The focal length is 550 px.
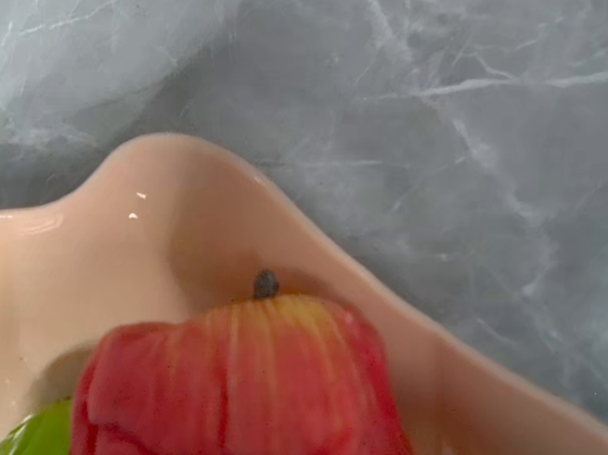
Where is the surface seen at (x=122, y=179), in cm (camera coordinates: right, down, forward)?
(-3.9, -1.0, 11.3)

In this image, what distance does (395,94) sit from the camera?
0.538 ft

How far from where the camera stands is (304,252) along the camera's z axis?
110 millimetres

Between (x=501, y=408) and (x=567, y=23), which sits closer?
(x=501, y=408)

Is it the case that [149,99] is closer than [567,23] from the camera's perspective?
No

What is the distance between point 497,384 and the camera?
0.10m

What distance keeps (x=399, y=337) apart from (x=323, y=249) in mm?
23

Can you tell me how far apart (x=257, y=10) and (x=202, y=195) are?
88 millimetres

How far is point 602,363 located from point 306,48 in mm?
114

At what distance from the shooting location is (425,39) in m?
0.16

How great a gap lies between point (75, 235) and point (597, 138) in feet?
0.45

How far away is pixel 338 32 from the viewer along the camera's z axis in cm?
16.7

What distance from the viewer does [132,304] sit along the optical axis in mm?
141

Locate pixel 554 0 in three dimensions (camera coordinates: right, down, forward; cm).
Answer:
(6.7, -5.9, 15.6)

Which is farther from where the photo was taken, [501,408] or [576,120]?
[576,120]

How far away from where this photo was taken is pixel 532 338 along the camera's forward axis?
0.16m

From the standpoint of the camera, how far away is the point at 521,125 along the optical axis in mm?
157

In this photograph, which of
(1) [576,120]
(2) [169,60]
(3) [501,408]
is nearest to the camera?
(3) [501,408]

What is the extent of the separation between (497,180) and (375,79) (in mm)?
43

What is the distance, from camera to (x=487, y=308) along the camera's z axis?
15.8 centimetres

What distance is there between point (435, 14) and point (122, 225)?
106 mm

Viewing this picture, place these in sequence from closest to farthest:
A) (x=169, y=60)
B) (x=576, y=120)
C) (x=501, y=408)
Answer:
(x=501, y=408) → (x=576, y=120) → (x=169, y=60)

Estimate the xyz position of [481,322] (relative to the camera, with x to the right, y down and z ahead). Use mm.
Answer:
(47, 23, 158)
